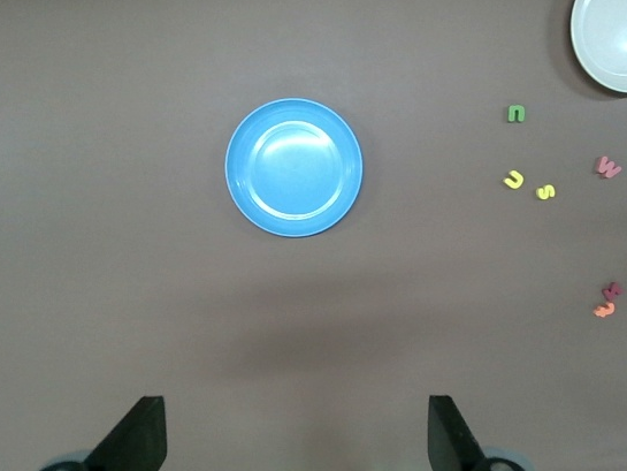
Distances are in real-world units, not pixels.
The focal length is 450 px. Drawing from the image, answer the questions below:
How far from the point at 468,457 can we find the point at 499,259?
2.062 feet

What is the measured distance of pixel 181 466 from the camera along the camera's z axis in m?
0.745

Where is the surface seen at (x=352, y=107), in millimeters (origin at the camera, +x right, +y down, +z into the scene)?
(58, -188, 655)

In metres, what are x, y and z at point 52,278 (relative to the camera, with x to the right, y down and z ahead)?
(-0.404, 0.066, 0.698)

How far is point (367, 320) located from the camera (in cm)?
70.3

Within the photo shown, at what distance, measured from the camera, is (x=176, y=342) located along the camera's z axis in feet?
2.335

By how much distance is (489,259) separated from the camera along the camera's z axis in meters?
0.688

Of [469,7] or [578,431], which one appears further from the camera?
[578,431]

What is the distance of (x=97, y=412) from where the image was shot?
731 millimetres

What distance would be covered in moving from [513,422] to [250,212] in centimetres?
55.3

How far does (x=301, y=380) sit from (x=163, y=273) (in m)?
0.277

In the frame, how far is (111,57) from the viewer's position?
649mm

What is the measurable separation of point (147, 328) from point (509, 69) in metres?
0.678

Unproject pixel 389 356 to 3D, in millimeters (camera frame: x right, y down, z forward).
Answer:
(122, 194, 712)

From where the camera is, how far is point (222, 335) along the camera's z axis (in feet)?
2.327

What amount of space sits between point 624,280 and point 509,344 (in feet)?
0.687

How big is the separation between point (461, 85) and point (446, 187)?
0.150m

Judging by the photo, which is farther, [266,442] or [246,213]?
[266,442]

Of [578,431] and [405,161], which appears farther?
[578,431]

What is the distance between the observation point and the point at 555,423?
0.728m

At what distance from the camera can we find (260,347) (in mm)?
711
